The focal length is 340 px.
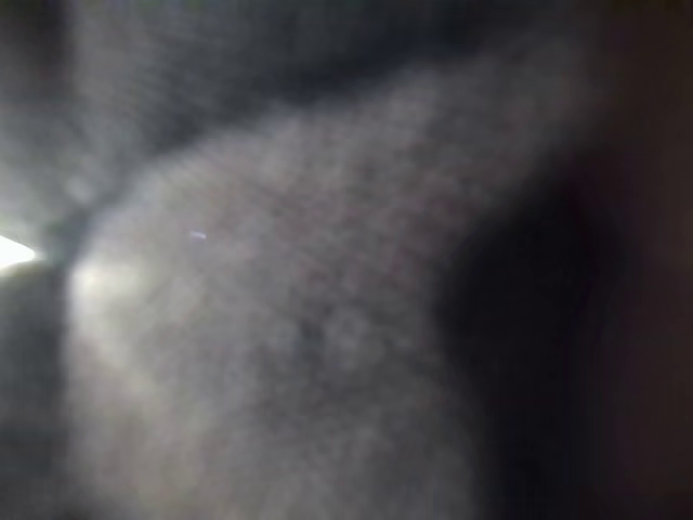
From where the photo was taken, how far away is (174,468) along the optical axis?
0.254 feet

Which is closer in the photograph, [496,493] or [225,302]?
[496,493]

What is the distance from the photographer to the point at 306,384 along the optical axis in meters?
0.070

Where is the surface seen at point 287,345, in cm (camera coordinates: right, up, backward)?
(-0.9, -1.5, -7.2)

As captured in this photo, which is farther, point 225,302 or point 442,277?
point 225,302

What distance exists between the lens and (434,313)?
6.3 cm

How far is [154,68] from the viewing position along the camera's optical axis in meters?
0.073

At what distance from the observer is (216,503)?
0.073m

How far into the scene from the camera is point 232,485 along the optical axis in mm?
72

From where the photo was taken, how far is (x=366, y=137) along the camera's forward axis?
0.250ft

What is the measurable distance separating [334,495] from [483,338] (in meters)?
0.043

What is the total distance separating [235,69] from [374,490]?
8.9 cm

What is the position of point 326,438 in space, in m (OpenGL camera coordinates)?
(-0.001, -0.032, -0.068)

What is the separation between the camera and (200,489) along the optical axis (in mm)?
74

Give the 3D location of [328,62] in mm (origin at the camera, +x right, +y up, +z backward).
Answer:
(0, 46, -74)

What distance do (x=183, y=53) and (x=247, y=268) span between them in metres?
0.045

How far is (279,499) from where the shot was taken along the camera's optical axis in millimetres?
69

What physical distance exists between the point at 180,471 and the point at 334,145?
8.0cm

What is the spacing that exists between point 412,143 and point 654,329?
5.1 centimetres
